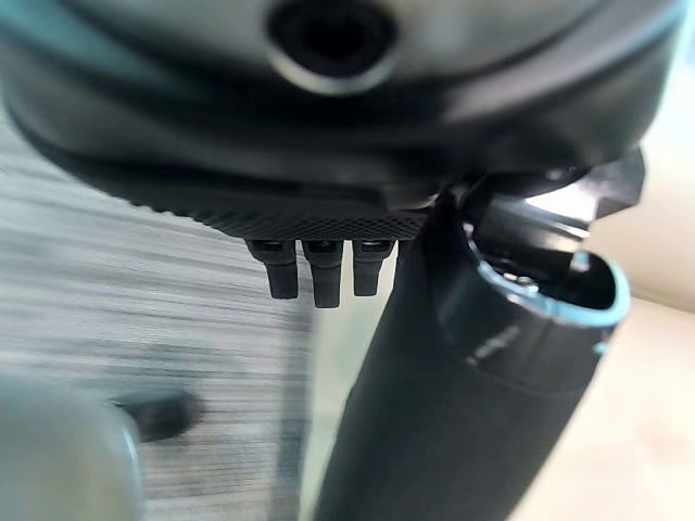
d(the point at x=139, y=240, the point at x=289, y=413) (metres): 0.395
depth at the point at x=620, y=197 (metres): 0.068
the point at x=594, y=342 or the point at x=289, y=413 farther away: point at x=289, y=413
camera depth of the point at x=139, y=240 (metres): 0.558
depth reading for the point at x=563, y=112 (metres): 0.051
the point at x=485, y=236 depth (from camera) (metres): 0.069
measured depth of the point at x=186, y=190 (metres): 0.063
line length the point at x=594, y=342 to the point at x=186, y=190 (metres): 0.083
